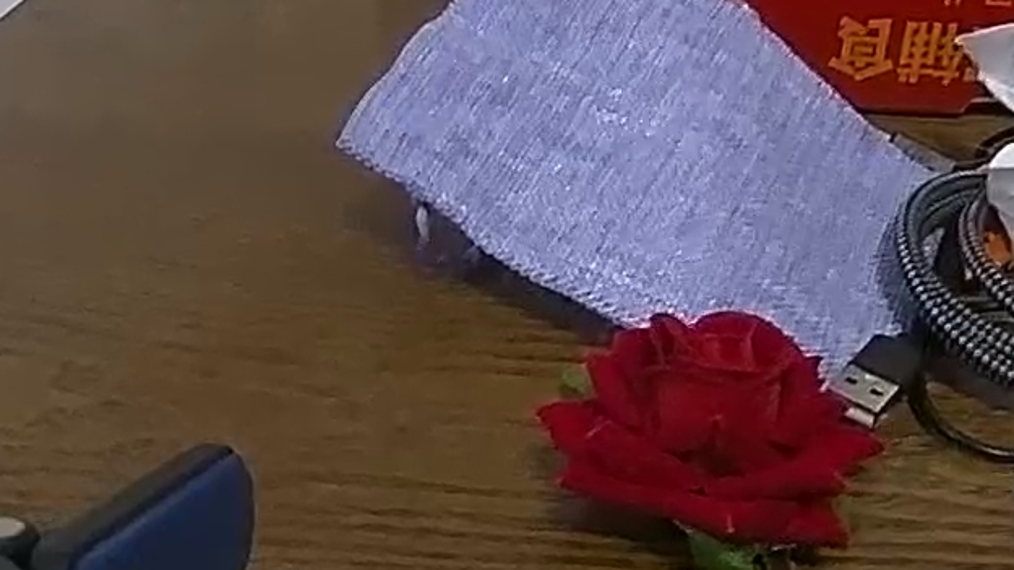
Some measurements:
Which of the red rose seen at (708, 419) or the purple woven pouch would leave less free room in a box after being packed? Answer in JSON.
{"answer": "the purple woven pouch"}
If objects in the photo were listed from top to bottom, which of the red rose seen at (708, 419) or the purple woven pouch would come later? Answer in JSON.
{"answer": "the red rose"}
With a dark bar growing down from the image's top, would the purple woven pouch stay uncovered longer than the red rose seen at (708, 419)? Answer in JSON.
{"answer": "no"}
If a slot were cut just big enough for the red rose seen at (708, 419) to pass through lying flat, could the purple woven pouch also pass through it? Answer in JSON.
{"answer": "no"}
